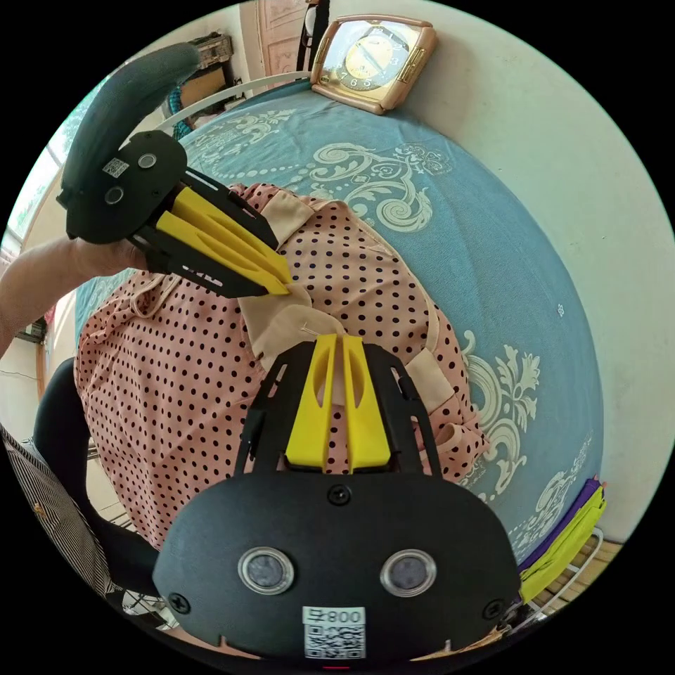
Query: depth from camera for pixel x=403, y=231
(in centimetres) Number only.
Result: 18.6
Query: So how far away from us is pixel x=389, y=450 in this picture? (in centimetres) Number only.
Result: 6.1
Query: Which is the closer of the two, pixel x=204, y=364 or pixel x=446, y=440?
Result: pixel x=446, y=440
